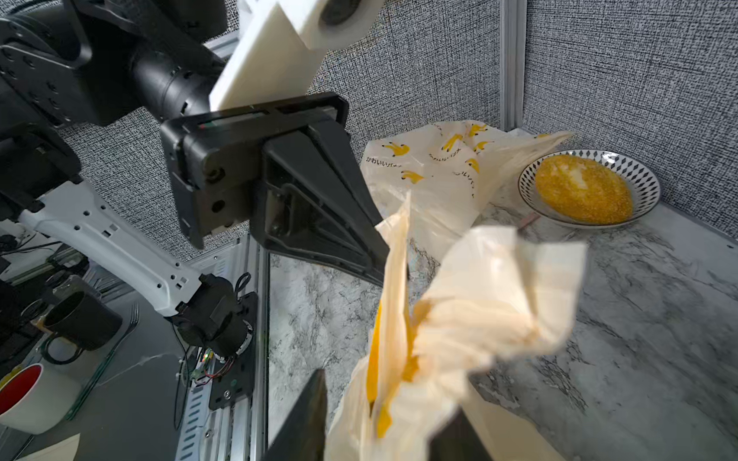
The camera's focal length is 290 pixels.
What's the z-distance of pixel (75, 246) from the camera? In mm, please. 364 mm
pixel (198, 29) further than 60 mm from cam yes
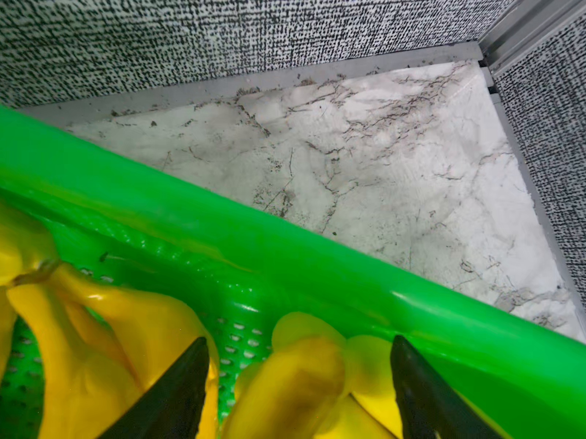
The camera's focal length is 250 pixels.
What's the z-distance of pixel (336, 165) from the camera? In mm, please. 196 mm
pixel (107, 106) further than 400 mm from cam no
